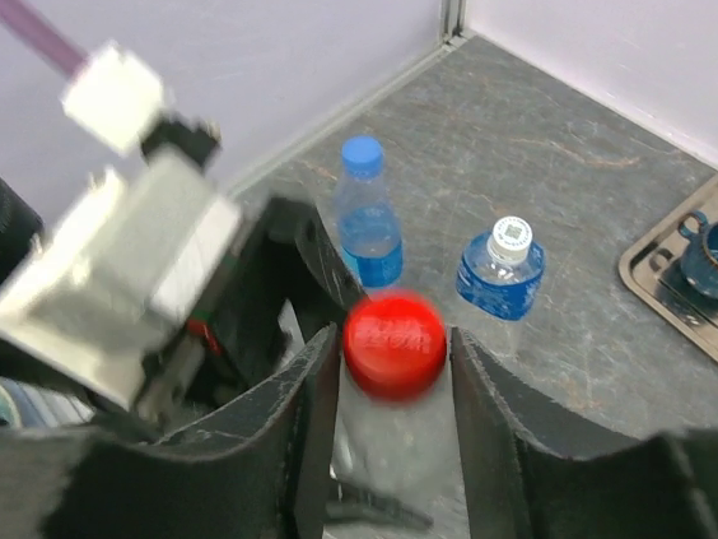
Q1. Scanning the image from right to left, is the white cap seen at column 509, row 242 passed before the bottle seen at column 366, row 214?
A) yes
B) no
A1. A

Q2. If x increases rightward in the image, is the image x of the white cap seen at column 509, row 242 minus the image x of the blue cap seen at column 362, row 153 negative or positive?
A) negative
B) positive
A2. B

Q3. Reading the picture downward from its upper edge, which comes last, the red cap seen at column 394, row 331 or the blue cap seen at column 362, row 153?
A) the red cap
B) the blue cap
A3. A

